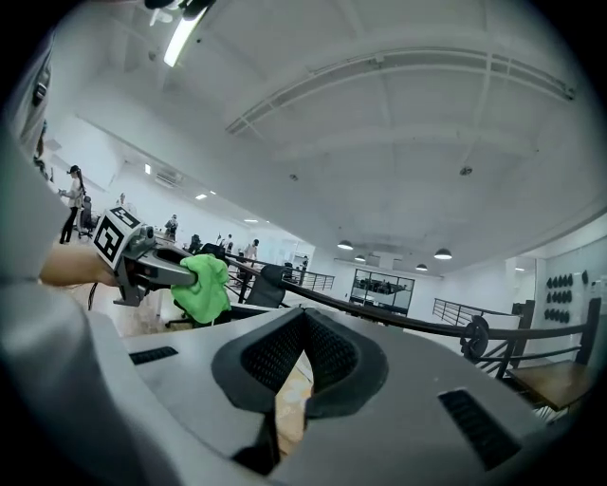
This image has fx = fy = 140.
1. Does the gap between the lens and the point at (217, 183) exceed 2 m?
yes
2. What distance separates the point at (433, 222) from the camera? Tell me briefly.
3.90 m or so.
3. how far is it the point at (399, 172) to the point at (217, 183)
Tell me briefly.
Close to 4.31 m.
